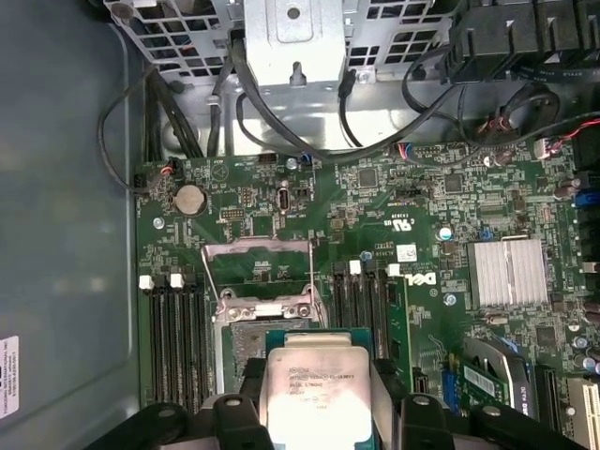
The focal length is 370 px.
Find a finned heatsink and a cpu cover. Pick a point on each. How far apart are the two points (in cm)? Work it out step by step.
Finned heatsink: pixel (508, 270), depth ≈ 23.7 cm
Cpu cover: pixel (260, 244), depth ≈ 25.4 cm
Difference across the image ≈ 16.2 cm
Depth difference = 25.4 − 23.7 = 1.7 cm
Distance = √(difference across the image² + depth difference²) = √(16.2² + 1.7²) = 16.3 cm
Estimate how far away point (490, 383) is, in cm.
18.7
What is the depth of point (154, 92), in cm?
27.7
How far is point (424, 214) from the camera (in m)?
0.253
